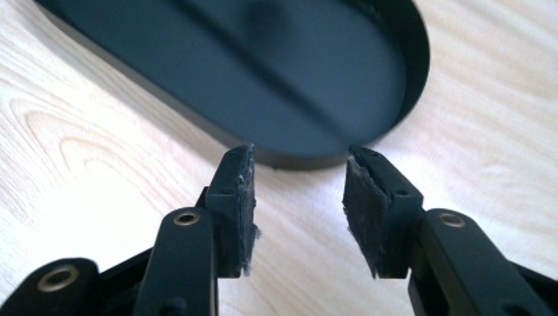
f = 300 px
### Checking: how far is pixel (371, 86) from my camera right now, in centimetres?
roughly 20.3 centimetres

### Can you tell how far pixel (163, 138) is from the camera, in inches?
roughly 7.2 inches

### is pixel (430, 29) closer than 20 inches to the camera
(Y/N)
Y

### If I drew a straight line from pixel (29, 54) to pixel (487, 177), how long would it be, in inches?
roughly 12.1 inches

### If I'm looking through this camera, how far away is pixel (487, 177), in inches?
roughly 7.5 inches

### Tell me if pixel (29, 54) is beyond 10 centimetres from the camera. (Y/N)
Y

